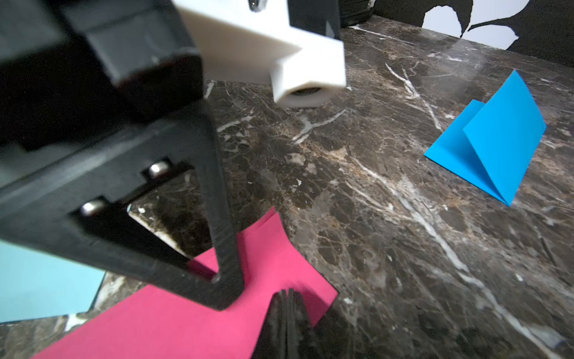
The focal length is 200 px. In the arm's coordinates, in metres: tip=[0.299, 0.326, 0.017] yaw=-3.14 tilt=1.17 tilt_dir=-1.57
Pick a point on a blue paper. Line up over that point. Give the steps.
Blue paper: pixel (48, 286)
Spot straight below the gripper: (285, 303)
Offset right in the picture ≈ -0.123 m
Offset up in the picture ≈ 0.006 m
Picture right, in the arm's axes = (cos(yaw), sin(yaw)) = (cos(-3.14), sin(-3.14)) = (-1.000, -0.002)
Picture up, in the arm's axes = (-sin(yaw), cos(yaw)) = (0.002, -1.000)
Move = offset right · picture right + offset up · picture up = -0.123 · (-1.000, -0.002) + 0.006 · (0.002, -1.000) = (0.123, -0.006) m
Target = tip + move = (0.299, 0.326) + (0.123, -0.006) = (0.422, 0.320) m
Distance to move = √(0.123² + (-0.006)²) = 0.123 m
Already lined up (within 0.02 m)? 0.123 ≥ 0.02, so no
